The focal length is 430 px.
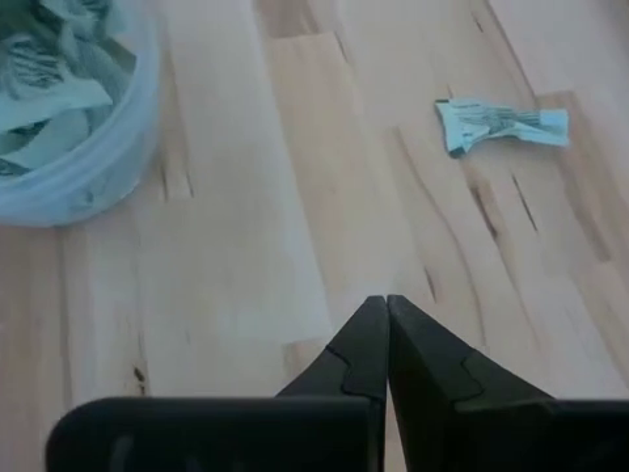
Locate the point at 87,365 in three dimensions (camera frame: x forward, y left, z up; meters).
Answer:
(0.159, 0.082, -0.047)

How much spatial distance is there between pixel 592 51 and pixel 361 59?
13.1 cm

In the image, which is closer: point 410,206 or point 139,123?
point 139,123

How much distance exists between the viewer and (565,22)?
0.229 metres

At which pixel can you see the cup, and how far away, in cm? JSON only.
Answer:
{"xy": [41, 144], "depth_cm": 12.1}

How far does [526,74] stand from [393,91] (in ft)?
0.242

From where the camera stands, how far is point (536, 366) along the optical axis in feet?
0.538

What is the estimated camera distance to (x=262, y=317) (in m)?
0.167

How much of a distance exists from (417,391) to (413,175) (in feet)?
0.437

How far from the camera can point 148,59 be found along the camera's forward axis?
0.143m

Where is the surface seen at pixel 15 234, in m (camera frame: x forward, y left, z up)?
(0.176, 0.118, 0.001)

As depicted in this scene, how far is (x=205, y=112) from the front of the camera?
198 mm

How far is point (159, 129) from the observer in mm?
194

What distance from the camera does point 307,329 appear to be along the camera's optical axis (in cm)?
16.6

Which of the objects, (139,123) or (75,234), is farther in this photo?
(75,234)

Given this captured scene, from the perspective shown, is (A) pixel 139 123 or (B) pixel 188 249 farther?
(B) pixel 188 249

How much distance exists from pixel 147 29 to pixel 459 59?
0.150m

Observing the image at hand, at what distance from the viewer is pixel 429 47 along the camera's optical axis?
218 mm
